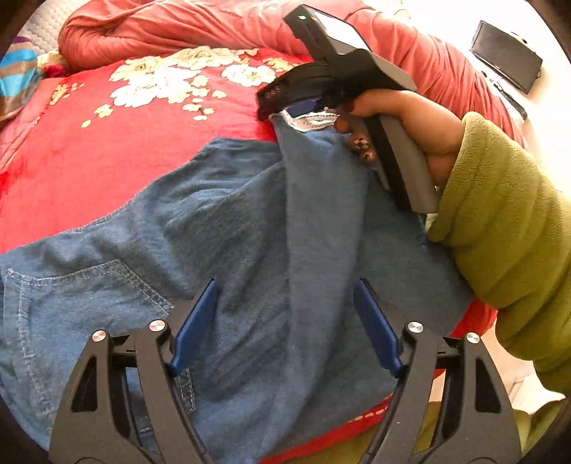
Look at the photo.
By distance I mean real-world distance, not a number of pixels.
As the crow flies, point (130, 260) to point (316, 117) is 240 mm.
Point (352, 191) appears at a camera distance of 159 mm.
The direct distance between point (363, 314) and point (431, 163) works out to 123 mm.
Along the camera's viewing axis, point (431, 163) is 136 mm out.
